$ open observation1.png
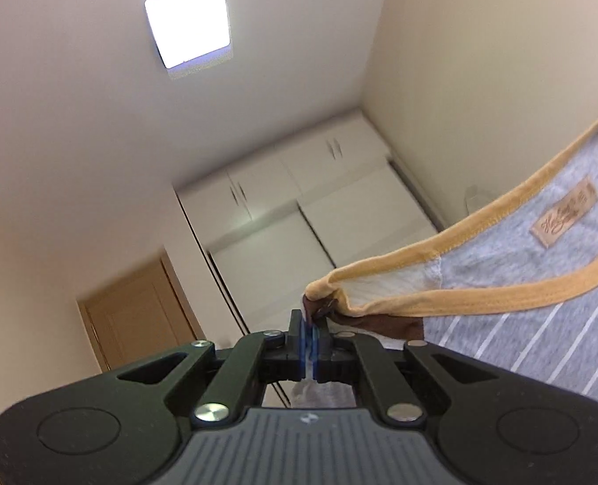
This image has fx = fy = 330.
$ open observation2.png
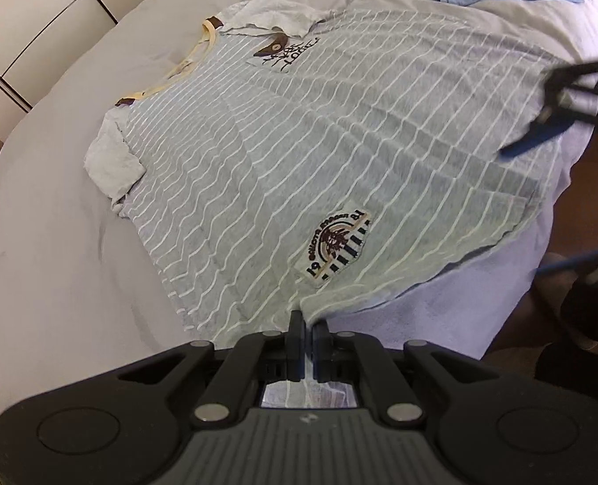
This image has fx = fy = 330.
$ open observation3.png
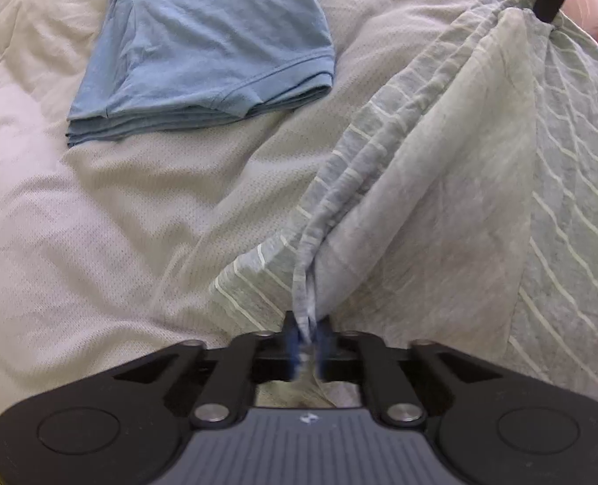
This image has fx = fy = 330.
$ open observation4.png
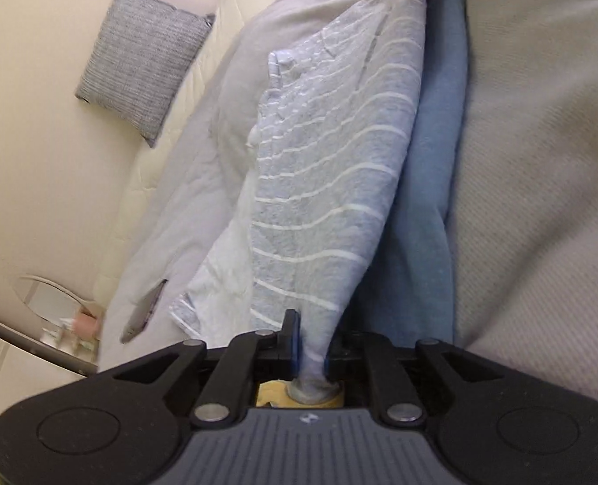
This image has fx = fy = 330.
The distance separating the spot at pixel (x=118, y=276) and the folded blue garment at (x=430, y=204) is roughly 4.2 ft.
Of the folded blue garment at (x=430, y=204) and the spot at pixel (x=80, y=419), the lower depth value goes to the spot at pixel (x=80, y=419).
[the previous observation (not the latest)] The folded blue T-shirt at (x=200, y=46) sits 0.7 ft from the camera.
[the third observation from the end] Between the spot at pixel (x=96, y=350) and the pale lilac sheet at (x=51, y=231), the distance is 0.9 ft.
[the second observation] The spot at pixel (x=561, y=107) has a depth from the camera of 0.5 ft.
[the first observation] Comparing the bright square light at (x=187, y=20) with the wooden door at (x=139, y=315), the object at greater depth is the wooden door.
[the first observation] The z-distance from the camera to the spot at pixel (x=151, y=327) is 7.1 ft.
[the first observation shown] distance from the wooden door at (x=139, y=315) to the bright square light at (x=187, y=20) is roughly 6.4 ft
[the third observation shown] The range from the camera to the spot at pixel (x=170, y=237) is 0.7 ft.
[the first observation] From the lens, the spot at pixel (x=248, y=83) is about 6.6 ft away.
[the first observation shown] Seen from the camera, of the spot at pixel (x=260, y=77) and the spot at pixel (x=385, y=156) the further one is the spot at pixel (x=385, y=156).
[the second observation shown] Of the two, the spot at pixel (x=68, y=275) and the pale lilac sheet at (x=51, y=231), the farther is the pale lilac sheet at (x=51, y=231).
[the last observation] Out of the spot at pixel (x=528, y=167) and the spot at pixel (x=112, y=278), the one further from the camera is the spot at pixel (x=112, y=278).
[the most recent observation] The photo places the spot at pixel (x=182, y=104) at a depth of 2.7 ft.
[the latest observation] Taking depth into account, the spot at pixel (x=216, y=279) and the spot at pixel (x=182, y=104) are 2.5 ft apart.
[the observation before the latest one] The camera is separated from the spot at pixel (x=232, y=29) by 0.7 ft.
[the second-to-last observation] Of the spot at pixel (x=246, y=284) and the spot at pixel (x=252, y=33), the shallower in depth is the spot at pixel (x=246, y=284).
